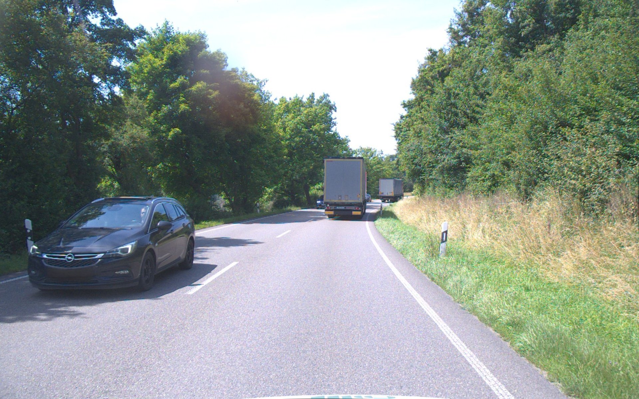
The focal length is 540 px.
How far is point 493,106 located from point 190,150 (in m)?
21.1

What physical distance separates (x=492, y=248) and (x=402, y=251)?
8.67 ft

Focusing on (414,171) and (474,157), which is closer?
(474,157)

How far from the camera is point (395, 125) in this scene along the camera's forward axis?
6046cm

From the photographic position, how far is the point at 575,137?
47.4 ft

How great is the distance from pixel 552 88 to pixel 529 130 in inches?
64.4

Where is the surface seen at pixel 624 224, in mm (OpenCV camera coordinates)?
(5555, 504, 9964)

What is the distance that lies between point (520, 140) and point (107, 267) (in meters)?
16.6

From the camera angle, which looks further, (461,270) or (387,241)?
(387,241)

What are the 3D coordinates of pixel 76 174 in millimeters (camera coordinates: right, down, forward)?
(-9115, -783, 19758)

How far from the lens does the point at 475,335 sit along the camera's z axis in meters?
6.17

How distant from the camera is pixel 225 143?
3416 centimetres

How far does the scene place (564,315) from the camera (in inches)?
238

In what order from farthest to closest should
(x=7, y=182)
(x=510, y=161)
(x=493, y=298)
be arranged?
(x=510, y=161) > (x=7, y=182) > (x=493, y=298)

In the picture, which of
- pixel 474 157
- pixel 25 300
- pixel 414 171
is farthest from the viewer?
pixel 414 171

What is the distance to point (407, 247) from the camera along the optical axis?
50.8ft

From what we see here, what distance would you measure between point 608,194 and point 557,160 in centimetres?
229

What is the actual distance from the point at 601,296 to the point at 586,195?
7.47 meters

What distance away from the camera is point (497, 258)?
1234 cm

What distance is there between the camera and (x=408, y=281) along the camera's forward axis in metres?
10.1

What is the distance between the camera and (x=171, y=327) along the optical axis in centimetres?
630

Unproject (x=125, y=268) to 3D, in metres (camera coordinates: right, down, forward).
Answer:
(-3.33, 1.16, 9.00)

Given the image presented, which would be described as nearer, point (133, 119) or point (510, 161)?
point (510, 161)
